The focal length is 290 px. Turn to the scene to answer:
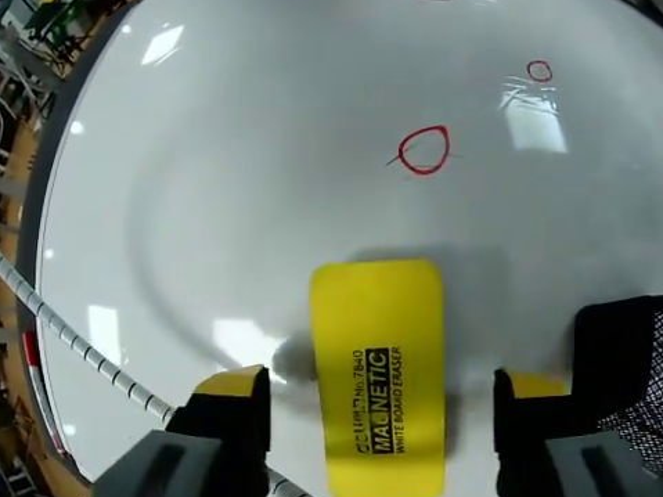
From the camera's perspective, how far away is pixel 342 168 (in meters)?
0.14

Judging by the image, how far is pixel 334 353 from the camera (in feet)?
0.34

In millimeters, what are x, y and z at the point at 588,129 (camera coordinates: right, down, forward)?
(163, -80, 122)

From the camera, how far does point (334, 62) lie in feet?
0.50

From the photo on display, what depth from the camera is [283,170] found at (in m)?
0.15

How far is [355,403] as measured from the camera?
0.10 meters

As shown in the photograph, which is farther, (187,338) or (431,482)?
(187,338)

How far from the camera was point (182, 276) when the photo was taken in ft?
0.48

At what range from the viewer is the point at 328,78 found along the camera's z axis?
152 millimetres

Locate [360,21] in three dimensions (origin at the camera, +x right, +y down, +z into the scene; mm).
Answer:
(12, -157, 157)

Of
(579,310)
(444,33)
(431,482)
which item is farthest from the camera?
(444,33)

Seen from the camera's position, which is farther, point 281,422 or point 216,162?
point 216,162

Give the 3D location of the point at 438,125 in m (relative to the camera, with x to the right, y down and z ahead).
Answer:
(0.054, -0.066, 0.137)

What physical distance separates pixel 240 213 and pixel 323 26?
0.14m

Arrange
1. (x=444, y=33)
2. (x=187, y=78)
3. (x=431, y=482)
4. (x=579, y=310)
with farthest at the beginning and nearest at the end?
1. (x=187, y=78)
2. (x=444, y=33)
3. (x=579, y=310)
4. (x=431, y=482)

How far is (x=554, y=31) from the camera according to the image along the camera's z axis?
13.6cm

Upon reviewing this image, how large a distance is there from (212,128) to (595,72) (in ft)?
0.94

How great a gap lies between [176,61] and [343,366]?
249mm

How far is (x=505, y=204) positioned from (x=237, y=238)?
0.14 m

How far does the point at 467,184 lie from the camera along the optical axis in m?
0.13

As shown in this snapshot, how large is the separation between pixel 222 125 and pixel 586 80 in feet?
0.85

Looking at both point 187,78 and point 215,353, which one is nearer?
point 215,353
